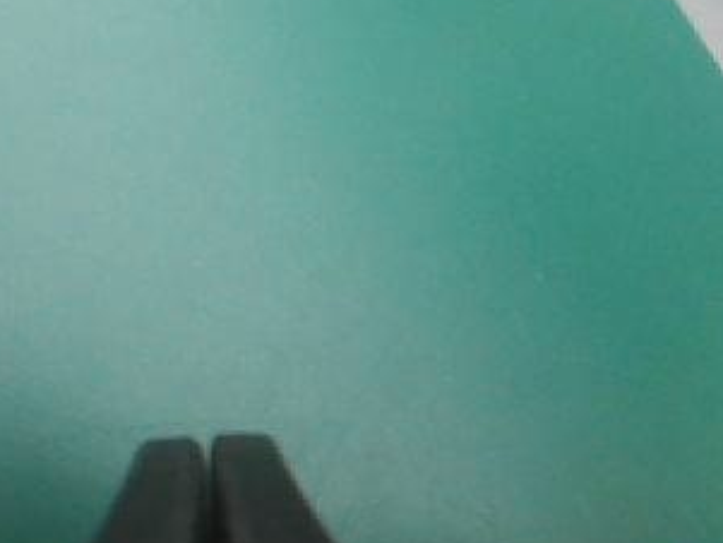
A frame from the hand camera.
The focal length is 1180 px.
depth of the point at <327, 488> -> 16.1 in
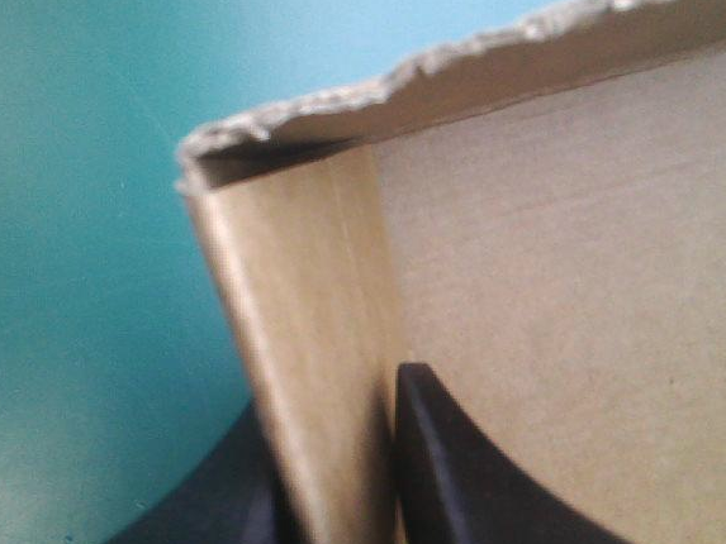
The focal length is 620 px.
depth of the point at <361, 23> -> 10.2 in
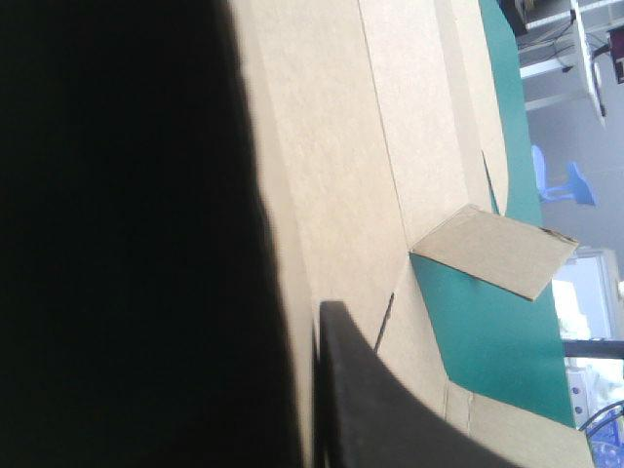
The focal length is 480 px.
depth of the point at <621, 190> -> 101.6 in
